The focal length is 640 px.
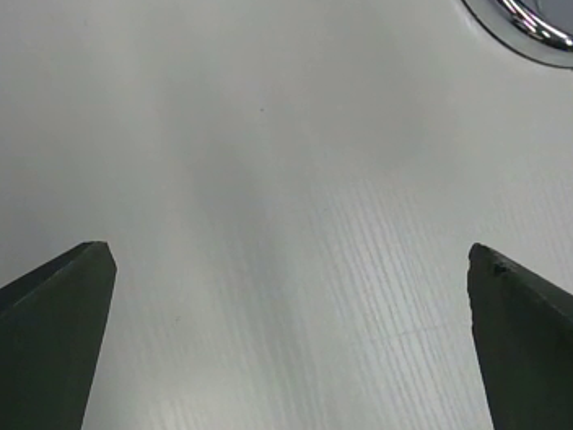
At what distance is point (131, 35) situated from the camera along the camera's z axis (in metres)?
0.294

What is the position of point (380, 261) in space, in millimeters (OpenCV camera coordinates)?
(46, 22, 314)

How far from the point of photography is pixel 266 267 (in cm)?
29.9

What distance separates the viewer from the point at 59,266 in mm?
128

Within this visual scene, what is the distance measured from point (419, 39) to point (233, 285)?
6.36 inches

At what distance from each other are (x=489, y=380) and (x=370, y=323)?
0.176 metres

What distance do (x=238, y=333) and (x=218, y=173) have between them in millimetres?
74

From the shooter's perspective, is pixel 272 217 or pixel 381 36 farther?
pixel 381 36

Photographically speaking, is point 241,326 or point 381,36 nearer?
point 241,326

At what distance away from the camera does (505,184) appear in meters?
0.337

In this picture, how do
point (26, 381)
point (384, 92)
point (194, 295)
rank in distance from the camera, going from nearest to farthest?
point (26, 381) < point (194, 295) < point (384, 92)

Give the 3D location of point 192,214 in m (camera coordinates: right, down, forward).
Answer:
(-0.043, -0.001, 0.293)

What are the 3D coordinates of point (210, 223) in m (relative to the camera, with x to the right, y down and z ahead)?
(-0.035, 0.004, 0.294)

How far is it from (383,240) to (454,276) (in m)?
0.042

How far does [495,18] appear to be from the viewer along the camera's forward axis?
0.332m

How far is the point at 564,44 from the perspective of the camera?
33.6 centimetres

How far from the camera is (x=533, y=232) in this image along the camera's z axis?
13.31 inches

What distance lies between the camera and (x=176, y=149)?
0.964ft

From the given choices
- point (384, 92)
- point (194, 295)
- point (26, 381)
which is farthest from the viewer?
point (384, 92)

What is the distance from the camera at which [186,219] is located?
292mm

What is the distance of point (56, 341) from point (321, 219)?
0.201 metres

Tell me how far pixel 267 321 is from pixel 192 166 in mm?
79
